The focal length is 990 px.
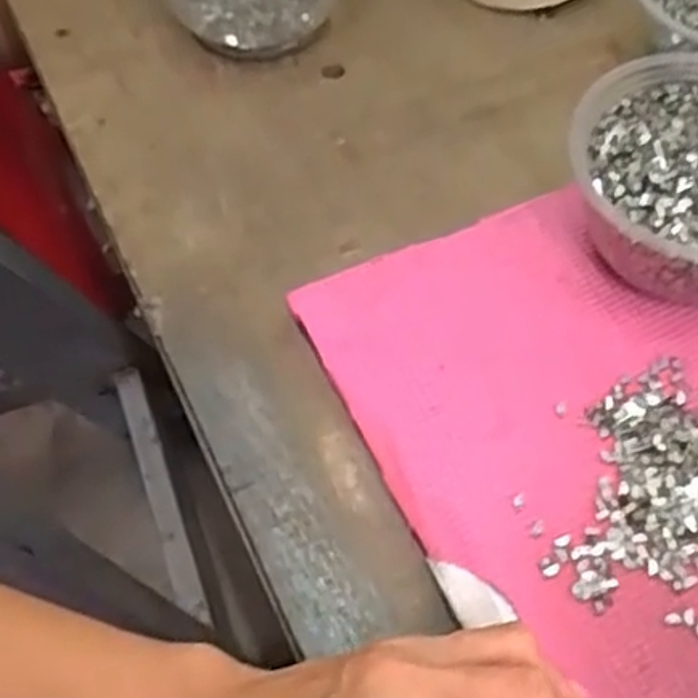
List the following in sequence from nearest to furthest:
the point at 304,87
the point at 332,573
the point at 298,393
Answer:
the point at 332,573 → the point at 298,393 → the point at 304,87

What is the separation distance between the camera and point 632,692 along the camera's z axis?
34.5 centimetres

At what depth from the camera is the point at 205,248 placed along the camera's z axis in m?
0.480

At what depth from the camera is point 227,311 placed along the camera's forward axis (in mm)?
462

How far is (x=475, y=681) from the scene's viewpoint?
30.2 cm

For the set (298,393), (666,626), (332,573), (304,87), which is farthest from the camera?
(304,87)

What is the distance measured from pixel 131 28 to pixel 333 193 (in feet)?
0.499

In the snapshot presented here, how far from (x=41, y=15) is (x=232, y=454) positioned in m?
0.292

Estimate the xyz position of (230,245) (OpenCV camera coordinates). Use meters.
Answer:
(-0.054, -0.049, 0.480)

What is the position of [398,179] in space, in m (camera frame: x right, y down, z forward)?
(0.025, -0.084, 0.496)

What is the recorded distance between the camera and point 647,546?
372 millimetres

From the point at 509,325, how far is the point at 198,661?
0.189m

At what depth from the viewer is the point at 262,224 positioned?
19.22 inches

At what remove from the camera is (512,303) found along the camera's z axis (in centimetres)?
44.0

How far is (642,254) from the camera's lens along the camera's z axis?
15.67 inches

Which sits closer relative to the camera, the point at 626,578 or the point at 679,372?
the point at 626,578

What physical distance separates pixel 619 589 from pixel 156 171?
30.1 cm

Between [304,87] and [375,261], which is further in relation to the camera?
[304,87]

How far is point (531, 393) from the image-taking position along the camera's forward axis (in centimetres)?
41.2

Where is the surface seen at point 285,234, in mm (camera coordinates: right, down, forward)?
(-29, -55, 486)

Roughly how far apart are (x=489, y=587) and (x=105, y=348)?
73.5cm

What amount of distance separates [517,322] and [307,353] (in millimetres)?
94

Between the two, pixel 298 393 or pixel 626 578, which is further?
pixel 298 393
